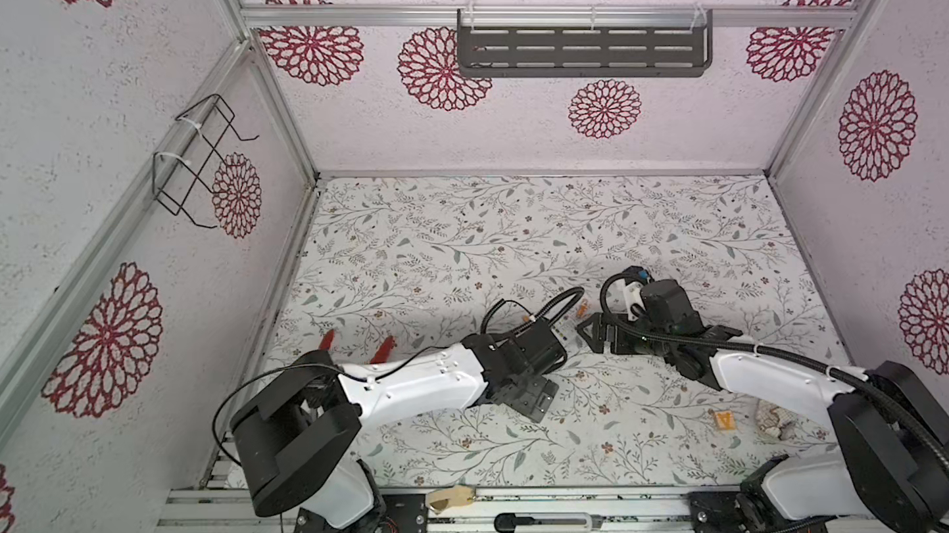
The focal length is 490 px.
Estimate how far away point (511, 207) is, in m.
1.168
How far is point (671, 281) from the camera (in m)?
0.723
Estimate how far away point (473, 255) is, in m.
1.083
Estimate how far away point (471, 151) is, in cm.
123.8
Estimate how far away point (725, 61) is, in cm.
105.4
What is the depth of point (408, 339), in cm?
94.9
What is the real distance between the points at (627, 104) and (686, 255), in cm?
37.2
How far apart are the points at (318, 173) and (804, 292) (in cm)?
117.7
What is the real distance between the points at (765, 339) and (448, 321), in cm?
62.2
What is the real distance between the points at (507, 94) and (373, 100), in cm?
30.6
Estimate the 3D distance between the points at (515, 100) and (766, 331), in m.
0.719
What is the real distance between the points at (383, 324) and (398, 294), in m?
0.076
